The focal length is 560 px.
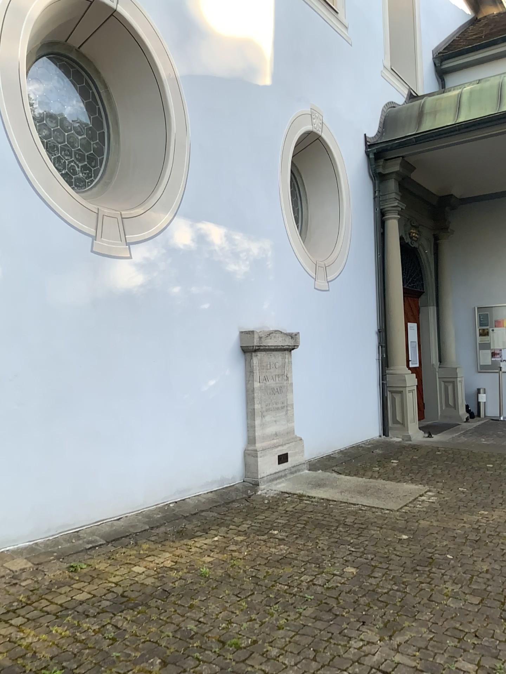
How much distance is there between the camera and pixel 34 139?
13.0 feet

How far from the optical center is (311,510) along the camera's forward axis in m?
4.72

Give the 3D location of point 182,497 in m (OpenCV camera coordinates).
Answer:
(-0.61, 1.45, 4.85)

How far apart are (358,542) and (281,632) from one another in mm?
1399

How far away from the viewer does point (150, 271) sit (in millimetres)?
4816

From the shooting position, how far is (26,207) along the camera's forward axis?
12.7ft

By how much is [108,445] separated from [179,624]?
182cm

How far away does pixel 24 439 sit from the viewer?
3.74 m

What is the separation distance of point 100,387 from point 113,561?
129cm

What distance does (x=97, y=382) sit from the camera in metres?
4.29

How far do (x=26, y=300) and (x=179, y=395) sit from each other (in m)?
1.62

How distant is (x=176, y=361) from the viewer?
4.93m

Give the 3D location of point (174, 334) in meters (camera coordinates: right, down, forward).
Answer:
(-0.69, 0.04, 4.94)

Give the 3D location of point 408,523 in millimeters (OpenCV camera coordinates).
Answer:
(1219, 1513, 4363)

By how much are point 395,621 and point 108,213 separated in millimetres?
3475

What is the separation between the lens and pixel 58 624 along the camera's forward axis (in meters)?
2.78

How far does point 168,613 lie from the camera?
2.89m

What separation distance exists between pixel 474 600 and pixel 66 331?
3.12 m
